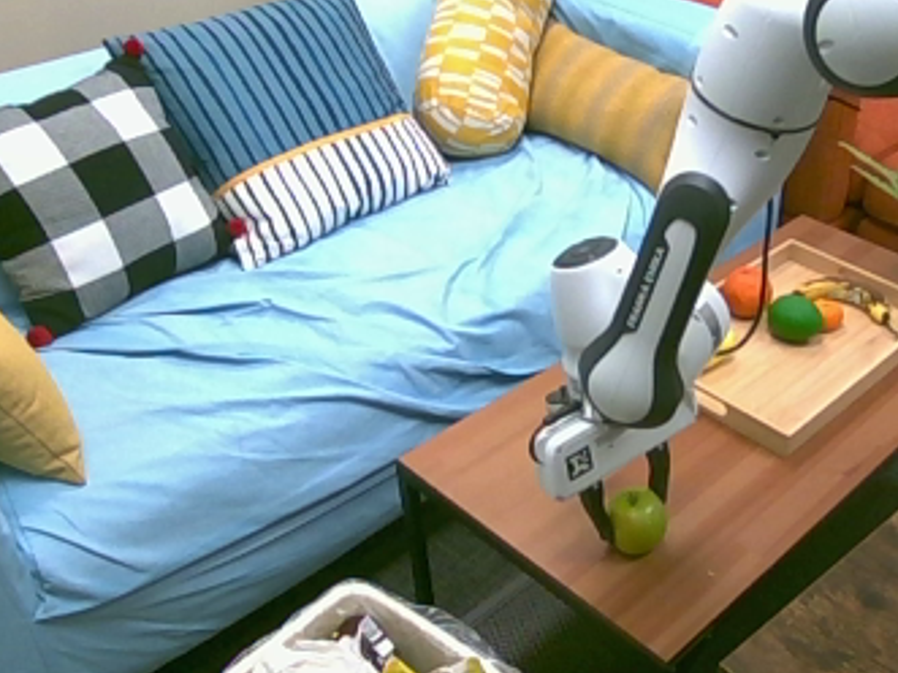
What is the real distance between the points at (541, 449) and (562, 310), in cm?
15.0
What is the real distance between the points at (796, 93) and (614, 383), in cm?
29.5
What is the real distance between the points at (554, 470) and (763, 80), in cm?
46.3
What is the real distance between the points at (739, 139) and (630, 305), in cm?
17.0
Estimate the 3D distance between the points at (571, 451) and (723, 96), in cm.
41.7
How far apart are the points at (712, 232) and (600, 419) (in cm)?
29.8
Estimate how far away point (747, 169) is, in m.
0.871
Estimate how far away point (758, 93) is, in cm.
84.5
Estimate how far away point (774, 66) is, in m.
0.831
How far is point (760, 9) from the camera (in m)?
0.820
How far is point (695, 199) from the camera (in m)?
0.872
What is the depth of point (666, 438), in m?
1.187
